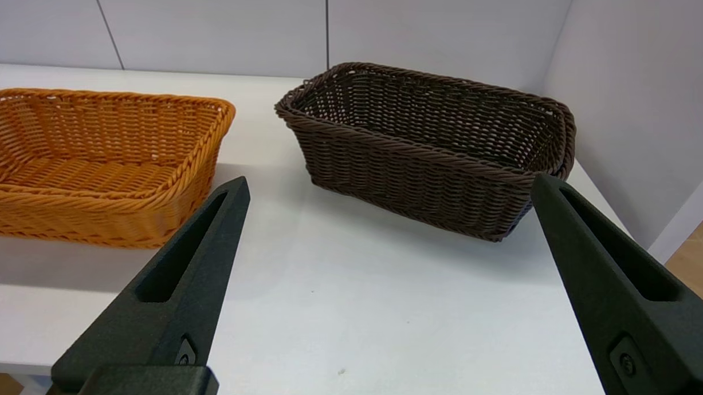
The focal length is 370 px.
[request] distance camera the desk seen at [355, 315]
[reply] around 32.7 cm
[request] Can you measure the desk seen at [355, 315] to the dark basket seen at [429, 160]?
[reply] around 15.7 cm
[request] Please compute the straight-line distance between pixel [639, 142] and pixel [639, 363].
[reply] around 52.3 cm
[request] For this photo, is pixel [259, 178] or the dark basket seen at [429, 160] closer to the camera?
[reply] the dark basket seen at [429, 160]
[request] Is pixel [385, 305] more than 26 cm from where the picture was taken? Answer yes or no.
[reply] yes
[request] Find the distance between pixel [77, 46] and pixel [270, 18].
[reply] around 42.5 cm
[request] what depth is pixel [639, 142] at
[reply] around 48.5 cm
